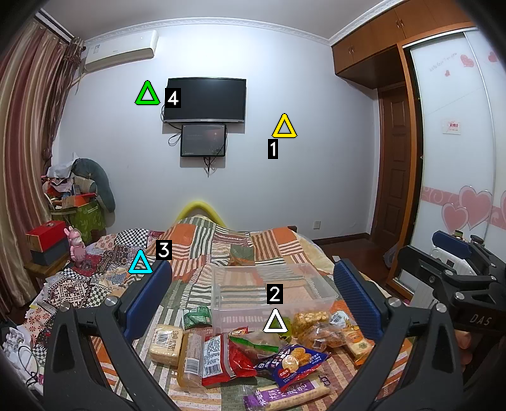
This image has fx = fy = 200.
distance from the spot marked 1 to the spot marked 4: 137.7 cm
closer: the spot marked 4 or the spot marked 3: The spot marked 3
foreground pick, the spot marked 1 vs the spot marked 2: The spot marked 2
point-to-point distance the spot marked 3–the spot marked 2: 60.9 cm
